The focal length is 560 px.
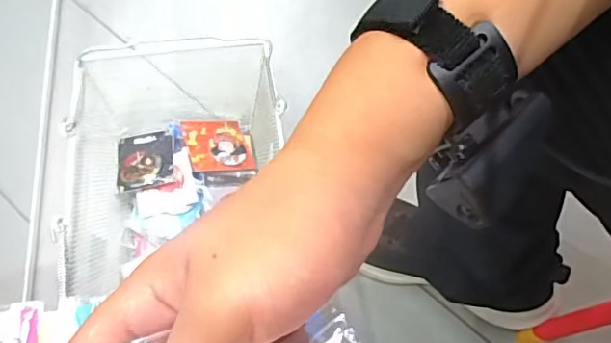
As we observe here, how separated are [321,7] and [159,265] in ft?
2.737

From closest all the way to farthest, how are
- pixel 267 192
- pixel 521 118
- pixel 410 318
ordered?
1. pixel 267 192
2. pixel 521 118
3. pixel 410 318

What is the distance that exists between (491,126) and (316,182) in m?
0.099

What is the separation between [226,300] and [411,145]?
9.6 cm

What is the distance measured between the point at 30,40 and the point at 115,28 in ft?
0.823

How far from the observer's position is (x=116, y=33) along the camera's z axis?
95.2cm

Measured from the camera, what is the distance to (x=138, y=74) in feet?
2.859

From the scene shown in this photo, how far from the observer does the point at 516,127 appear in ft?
0.859

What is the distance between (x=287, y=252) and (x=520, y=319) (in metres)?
0.556

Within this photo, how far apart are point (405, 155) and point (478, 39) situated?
0.189 feet

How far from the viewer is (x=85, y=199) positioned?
0.807 metres

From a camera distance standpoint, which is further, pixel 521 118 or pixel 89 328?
pixel 521 118

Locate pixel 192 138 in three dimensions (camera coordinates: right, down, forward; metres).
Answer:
(-0.158, -0.046, 0.782)

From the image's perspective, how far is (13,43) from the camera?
107.7cm

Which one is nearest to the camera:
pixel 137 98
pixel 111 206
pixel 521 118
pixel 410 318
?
pixel 521 118

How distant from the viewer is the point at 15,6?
1.071 metres

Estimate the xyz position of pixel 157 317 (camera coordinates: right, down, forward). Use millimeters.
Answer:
(-58, 57, 219)

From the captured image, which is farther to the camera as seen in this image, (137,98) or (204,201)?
(137,98)

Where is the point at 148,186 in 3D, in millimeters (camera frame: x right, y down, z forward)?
(-205, 20, 732)

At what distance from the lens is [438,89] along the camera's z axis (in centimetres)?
22.9

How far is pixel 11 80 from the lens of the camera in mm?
1072

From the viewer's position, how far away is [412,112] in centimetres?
22.6

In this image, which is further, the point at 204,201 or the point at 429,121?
the point at 204,201
